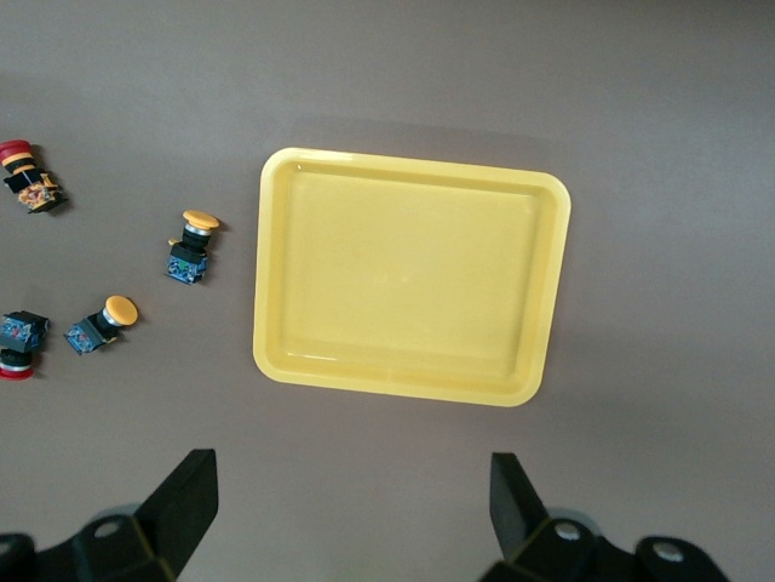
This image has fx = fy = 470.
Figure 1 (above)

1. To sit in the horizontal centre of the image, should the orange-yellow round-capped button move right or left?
right
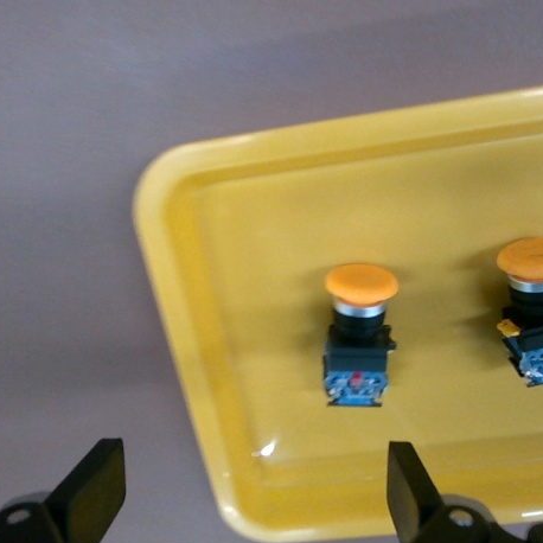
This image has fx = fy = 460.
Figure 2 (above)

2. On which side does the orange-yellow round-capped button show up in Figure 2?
right
